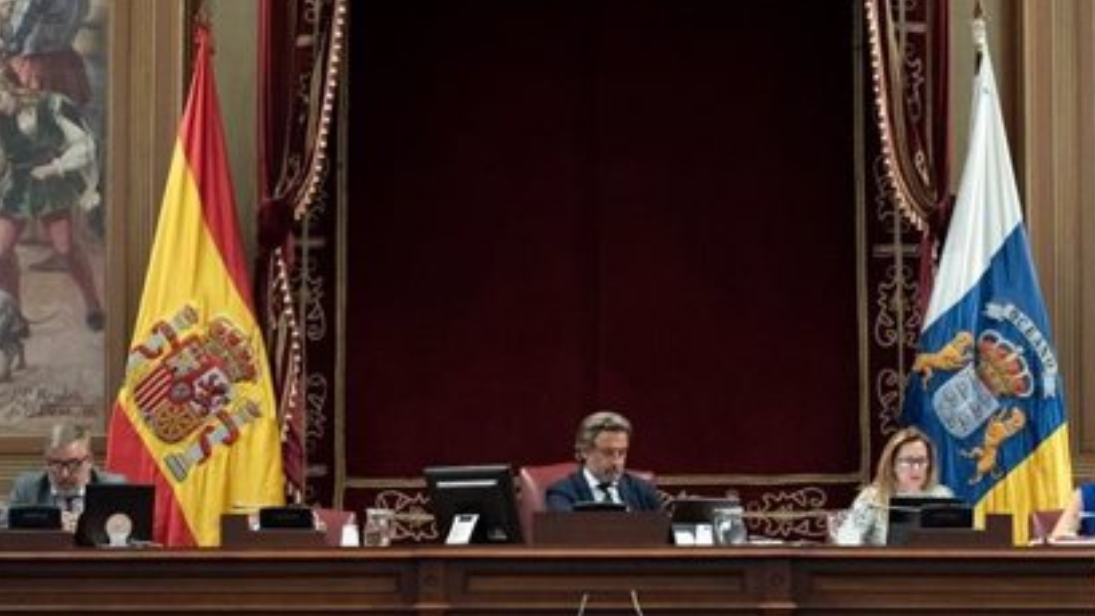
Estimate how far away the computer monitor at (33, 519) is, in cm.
896.9
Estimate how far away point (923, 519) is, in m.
8.99
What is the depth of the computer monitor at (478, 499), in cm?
893.8
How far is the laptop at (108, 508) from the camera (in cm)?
890.6
